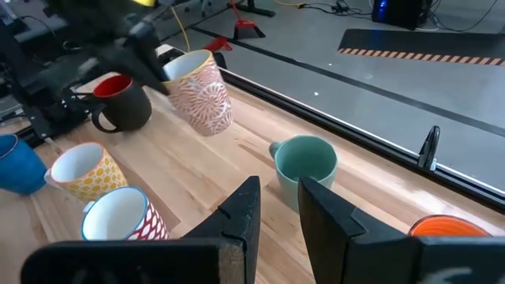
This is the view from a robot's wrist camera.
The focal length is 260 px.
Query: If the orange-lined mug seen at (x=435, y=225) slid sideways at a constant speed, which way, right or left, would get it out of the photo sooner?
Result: right
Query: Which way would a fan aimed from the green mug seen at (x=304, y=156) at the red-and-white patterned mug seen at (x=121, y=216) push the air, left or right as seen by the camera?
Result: left
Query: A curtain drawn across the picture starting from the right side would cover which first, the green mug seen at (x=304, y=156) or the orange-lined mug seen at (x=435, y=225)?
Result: the orange-lined mug
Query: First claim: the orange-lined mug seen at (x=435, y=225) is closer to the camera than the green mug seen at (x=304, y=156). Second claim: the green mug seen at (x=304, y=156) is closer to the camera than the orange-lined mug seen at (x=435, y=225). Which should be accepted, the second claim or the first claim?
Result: the first claim
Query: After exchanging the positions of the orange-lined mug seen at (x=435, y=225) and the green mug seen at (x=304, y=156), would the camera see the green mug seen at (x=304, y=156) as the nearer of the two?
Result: yes
